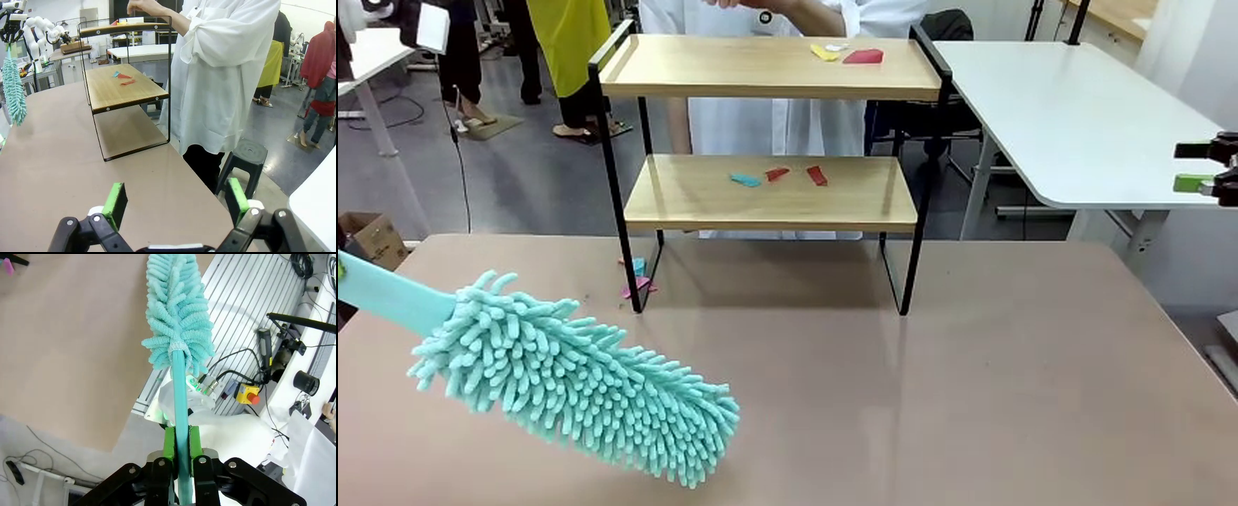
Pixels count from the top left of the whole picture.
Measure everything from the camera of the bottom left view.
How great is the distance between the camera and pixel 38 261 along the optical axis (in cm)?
28.8

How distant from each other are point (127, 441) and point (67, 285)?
1.468m

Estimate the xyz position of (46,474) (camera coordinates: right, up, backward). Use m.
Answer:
(-1.233, -0.907, -1.466)

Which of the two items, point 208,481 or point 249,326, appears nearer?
point 208,481

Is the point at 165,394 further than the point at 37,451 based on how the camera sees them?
No

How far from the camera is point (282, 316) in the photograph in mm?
485

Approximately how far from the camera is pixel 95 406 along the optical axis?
0.462 metres

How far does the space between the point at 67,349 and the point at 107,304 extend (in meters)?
0.138

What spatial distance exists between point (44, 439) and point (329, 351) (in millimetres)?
2118

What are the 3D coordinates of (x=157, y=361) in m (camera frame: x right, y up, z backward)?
(-0.010, 0.018, -0.158)

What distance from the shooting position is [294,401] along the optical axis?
2.459 feet

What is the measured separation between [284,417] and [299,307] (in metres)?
0.510

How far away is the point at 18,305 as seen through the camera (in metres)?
0.310

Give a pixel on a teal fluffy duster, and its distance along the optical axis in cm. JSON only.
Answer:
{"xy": [176, 312], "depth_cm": 17.1}

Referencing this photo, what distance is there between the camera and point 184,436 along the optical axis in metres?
0.131

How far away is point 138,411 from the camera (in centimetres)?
66.3

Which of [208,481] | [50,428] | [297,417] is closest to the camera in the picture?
[208,481]

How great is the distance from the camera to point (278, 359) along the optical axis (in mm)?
747
